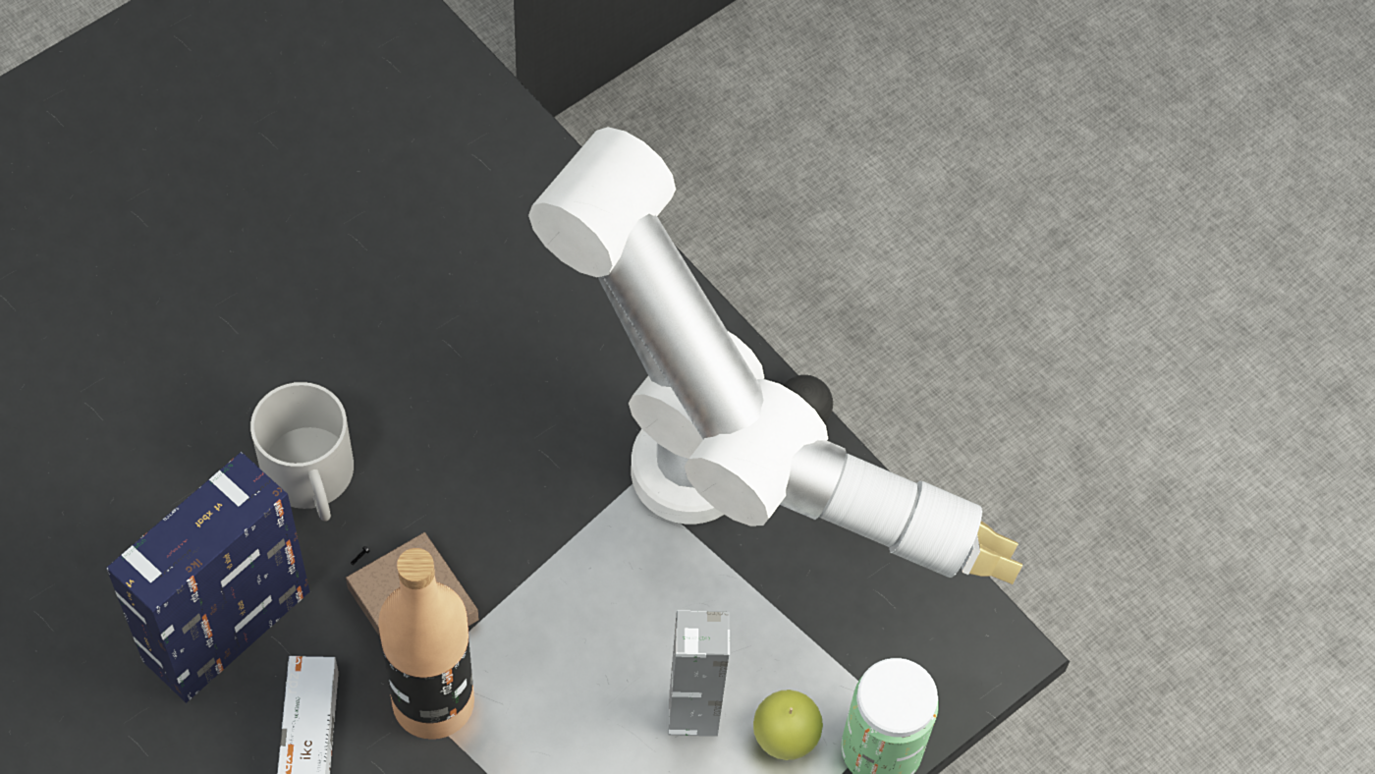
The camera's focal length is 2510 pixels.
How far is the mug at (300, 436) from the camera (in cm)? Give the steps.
True span ≈ 11.9 cm
Opposite edges: (290, 384), (315, 506)
Apparent span = √((315 − 290)² + (506 − 384)²) = 125 px
Depth = focal length × true span ÷ apparent span = 2510 × 11.9 ÷ 125 = 239.0 cm
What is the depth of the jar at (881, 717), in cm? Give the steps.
True span ≈ 7.3 cm
Opposite edges: (850, 709), (931, 730)
Apparent span = √((931 − 850)² + (730 − 709)²) = 84 px
Depth = focal length × true span ÷ apparent span = 2510 × 7.3 ÷ 84 = 218.1 cm
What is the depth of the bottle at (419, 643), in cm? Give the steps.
True span ≈ 7.4 cm
Opposite edges: (382, 647), (468, 639)
Apparent span = √((468 − 382)² + (647 − 639)²) = 86 px
Depth = focal length × true span ÷ apparent span = 2510 × 7.4 ÷ 86 = 216.0 cm
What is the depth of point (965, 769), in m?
3.036
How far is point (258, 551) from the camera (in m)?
2.221
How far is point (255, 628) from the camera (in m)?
2.328
